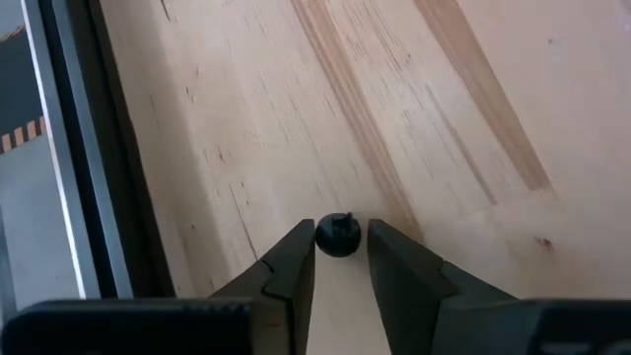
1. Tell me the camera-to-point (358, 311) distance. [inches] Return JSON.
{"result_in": 4.3}
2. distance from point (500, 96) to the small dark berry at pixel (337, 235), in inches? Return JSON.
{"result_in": 2.8}
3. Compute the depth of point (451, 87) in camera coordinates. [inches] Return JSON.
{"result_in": 4.4}
